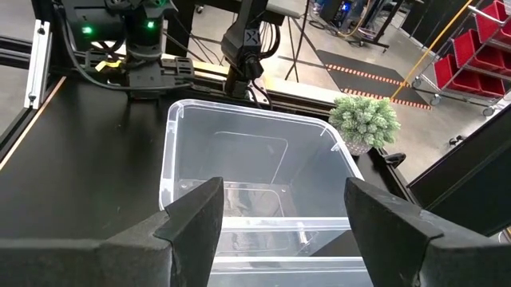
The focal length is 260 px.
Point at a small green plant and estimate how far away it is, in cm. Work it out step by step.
Position in the image: (362, 116)
Edges: (329, 119), (399, 123)
Size in the image = √((399 - 329)² + (123 - 119)²) = 70 px
Actual size ≈ 15.2 cm
Depth = focal length · actual size / size in the image = 260 · 15.2 / 70 = 56.5 cm
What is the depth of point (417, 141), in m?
2.62
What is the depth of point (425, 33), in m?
4.58
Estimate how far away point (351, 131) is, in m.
0.56
